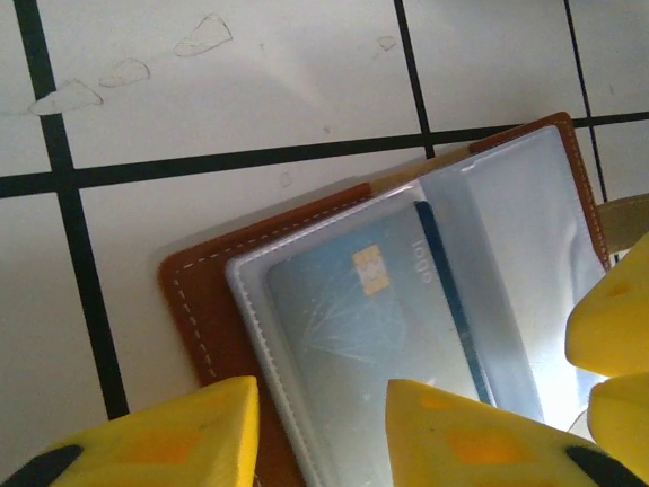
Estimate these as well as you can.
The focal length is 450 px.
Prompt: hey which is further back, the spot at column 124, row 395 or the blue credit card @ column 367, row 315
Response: the blue credit card @ column 367, row 315

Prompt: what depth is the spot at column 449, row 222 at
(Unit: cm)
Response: about 12.6 centimetres

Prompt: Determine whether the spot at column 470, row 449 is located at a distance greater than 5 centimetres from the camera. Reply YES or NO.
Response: YES

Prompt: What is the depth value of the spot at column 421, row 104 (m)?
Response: about 0.137 metres

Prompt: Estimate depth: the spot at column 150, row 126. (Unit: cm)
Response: about 9.3 centimetres

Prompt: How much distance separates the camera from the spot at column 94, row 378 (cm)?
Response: about 8.4 centimetres

